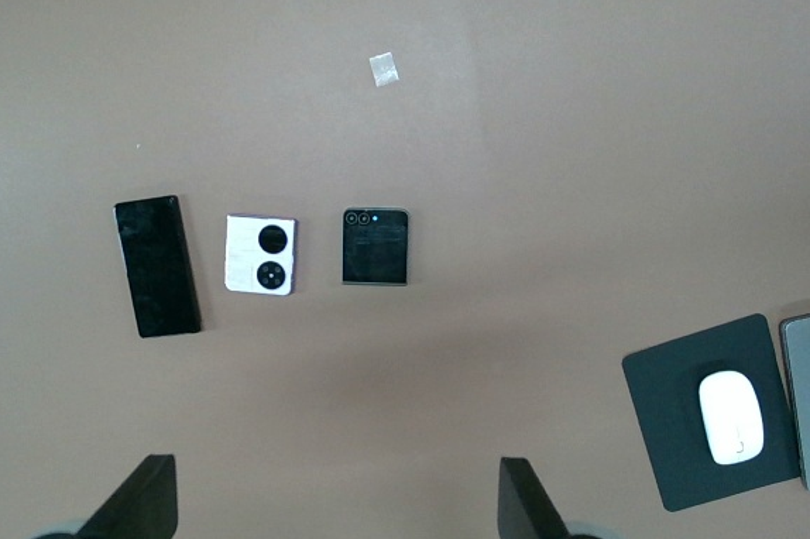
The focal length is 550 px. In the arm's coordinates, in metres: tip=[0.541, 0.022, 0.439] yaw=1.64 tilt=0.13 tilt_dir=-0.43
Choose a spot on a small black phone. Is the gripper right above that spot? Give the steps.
Small black phone: at (374, 246)
Where the gripper would land: (390, 237)
Gap right in the picture ≈ -0.017 m
Gap up in the picture ≈ -0.009 m
Picture right, in the arm's axes = (cos(yaw), sin(yaw)) = (cos(1.64), sin(1.64)) = (-0.069, 0.998)
Picture up, in the arm's axes = (-sin(yaw), cos(yaw)) = (-0.998, -0.069)
Move = gap right · picture right + gap up · picture up = -0.017 · (-0.069, 0.998) + (-0.009) · (-0.998, -0.069) = (0.010, -0.016) m
Target = tip + move = (0.541, 0.022) + (0.010, -0.016) = (0.551, 0.006) m
Distance to move = √(0.010² + (-0.016)²) = 0.019 m
Lined up (within 0.02 m)? 0.019 < 0.02, so yes
